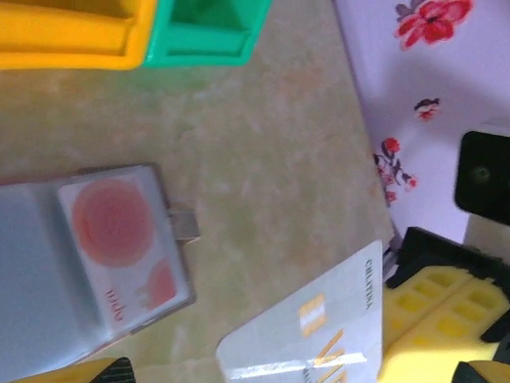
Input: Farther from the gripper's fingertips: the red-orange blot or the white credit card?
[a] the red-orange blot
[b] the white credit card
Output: [a]
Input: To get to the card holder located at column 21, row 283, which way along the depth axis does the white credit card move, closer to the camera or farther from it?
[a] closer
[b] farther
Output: [b]
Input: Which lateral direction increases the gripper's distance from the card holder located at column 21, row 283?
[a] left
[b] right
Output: [b]
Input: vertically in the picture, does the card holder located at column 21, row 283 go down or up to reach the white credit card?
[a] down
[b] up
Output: [a]
